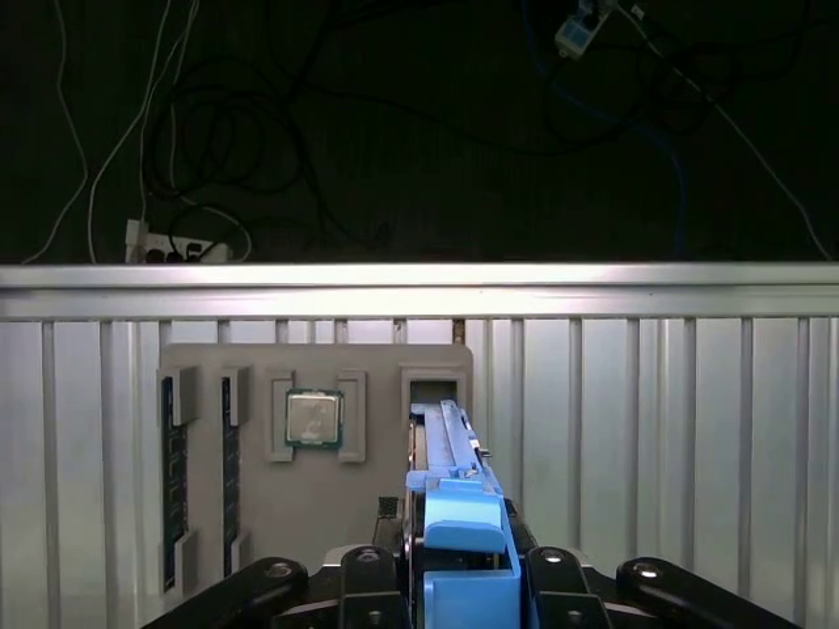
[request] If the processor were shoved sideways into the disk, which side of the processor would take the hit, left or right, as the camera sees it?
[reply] Right.
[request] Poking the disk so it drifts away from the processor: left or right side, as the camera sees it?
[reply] Left.
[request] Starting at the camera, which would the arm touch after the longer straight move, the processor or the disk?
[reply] The processor.
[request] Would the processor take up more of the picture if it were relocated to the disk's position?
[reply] Yes.
